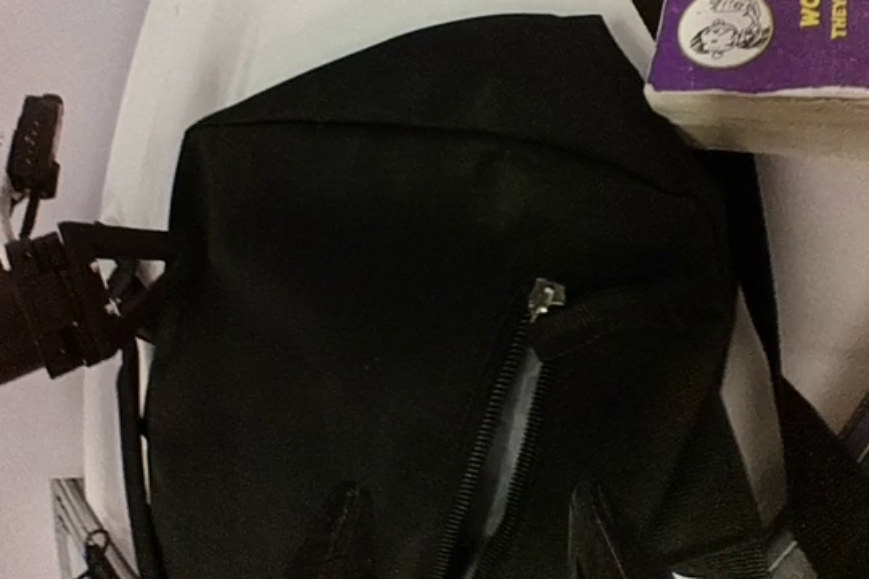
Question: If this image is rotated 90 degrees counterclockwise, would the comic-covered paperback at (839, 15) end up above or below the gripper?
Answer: above

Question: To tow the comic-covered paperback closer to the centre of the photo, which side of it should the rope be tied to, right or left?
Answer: left

